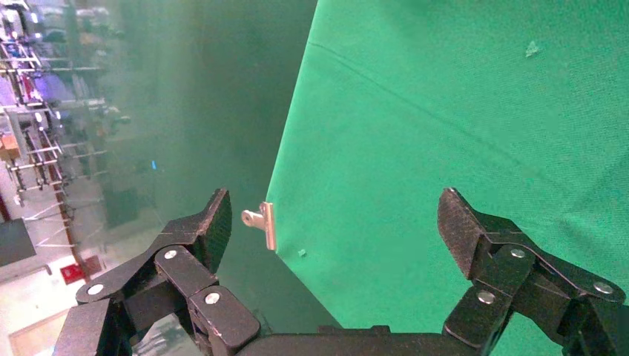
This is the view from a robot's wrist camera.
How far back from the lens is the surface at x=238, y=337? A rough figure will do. about 7 centimetres
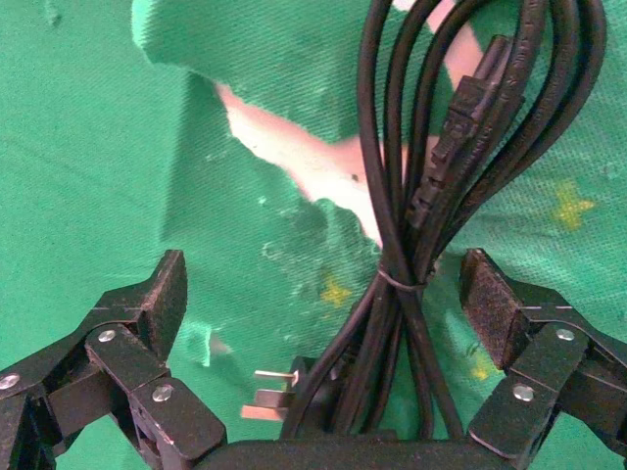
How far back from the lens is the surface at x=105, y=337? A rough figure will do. about 10 centimetres
